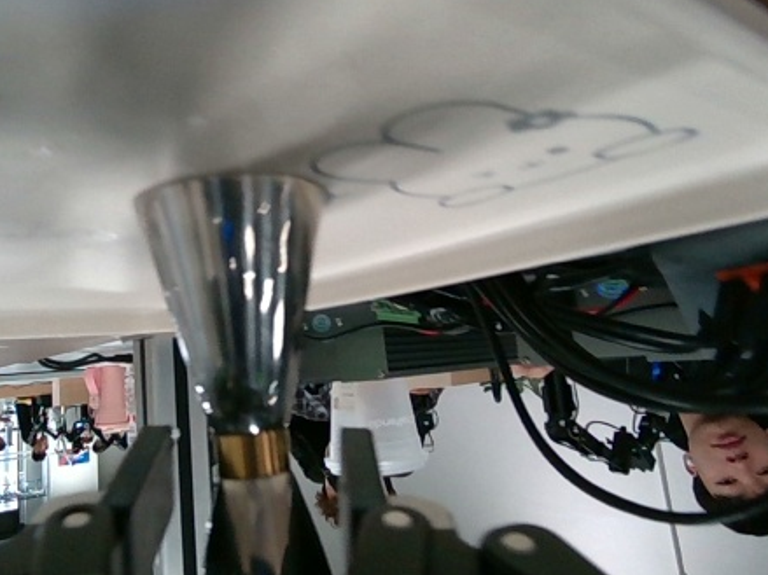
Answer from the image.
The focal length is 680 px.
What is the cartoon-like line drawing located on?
The drawing is on the white surface.
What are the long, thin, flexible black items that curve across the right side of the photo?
Cables
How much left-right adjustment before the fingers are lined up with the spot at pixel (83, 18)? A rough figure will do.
left: 0.01 m
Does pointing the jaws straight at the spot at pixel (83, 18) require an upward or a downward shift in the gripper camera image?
up
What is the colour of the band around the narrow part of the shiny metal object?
Gold
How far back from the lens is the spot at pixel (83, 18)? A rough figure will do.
0.07 m
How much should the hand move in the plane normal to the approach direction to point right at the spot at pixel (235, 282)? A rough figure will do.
left: 0.00 m and up: 0.06 m
